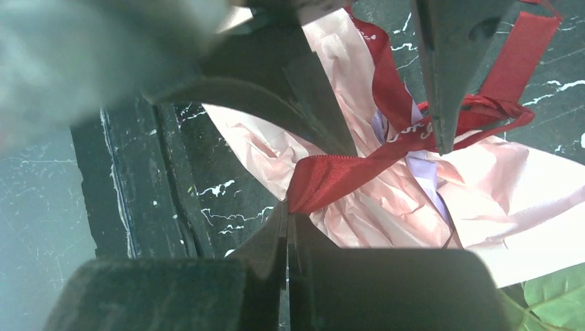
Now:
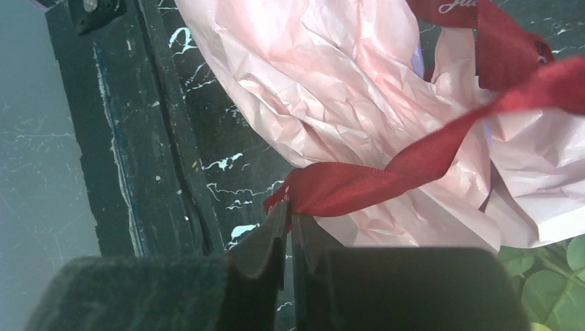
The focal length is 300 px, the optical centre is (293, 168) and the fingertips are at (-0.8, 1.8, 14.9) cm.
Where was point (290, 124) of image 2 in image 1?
[280, 165]
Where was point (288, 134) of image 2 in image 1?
[278, 174]
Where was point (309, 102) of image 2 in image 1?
[295, 148]
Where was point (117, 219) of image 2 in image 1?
[116, 242]
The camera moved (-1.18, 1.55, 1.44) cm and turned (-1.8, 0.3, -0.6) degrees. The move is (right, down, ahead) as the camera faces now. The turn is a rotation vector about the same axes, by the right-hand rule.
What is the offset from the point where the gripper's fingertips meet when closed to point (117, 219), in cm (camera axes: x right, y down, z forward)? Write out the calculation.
In image 1: (116, 242)
Lens distortion: small, but the shift is too small to rely on once the turn is undone
Estimated depth: about 31.6 cm
Right of the camera: about -18.7 cm
Down from the camera: about 5.4 cm
From the fingertips = (right, down, depth) - fingertips = (-18.7, 5.4, 31.6) - (-0.8, 1.8, 14.9) = (-17.9, 3.6, 16.7) cm
Between the fingers? no
